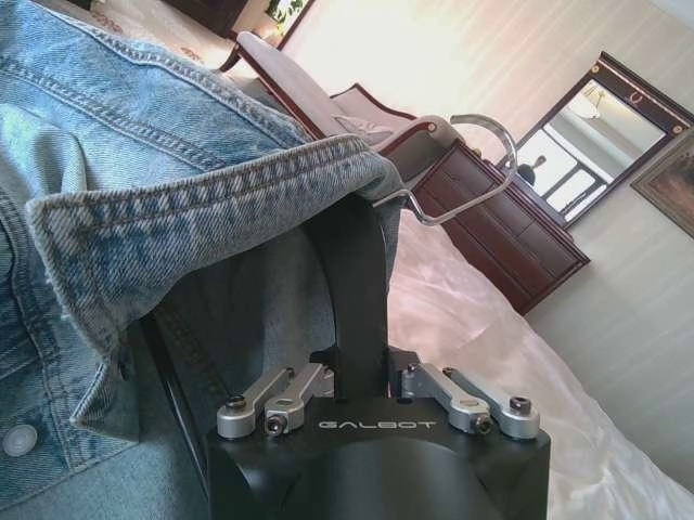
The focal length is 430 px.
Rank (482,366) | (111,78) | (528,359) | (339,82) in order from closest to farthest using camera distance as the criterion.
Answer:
(111,78)
(482,366)
(528,359)
(339,82)

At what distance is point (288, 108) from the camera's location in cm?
318.3

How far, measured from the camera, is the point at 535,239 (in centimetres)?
273.8

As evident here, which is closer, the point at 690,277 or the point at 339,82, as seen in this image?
the point at 690,277

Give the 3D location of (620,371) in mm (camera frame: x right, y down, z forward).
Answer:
(1994, 779, 2998)

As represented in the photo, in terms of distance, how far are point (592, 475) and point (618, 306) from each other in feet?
8.564

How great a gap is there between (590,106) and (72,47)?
11.358 feet

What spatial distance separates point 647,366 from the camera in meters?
2.919

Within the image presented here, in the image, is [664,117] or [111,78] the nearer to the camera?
[111,78]

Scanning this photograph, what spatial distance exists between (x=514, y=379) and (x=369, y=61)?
3.576 metres

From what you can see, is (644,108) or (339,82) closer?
(644,108)

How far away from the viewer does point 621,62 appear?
2.894 meters

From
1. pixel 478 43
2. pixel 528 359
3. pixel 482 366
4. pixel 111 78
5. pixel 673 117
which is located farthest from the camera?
pixel 478 43

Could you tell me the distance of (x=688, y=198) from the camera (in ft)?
9.034

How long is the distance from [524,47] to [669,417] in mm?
2850

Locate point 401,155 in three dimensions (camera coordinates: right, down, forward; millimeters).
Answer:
(431, -765, 3034)

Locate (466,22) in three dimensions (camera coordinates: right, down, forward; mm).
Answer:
(1007, -1932, 3383)

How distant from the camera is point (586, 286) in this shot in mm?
3073

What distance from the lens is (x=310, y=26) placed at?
409.8 centimetres

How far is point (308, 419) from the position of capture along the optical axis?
0.411ft

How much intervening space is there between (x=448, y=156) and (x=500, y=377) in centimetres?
239.2

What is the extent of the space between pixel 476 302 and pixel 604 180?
2.494m

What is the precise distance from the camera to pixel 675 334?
9.314 ft
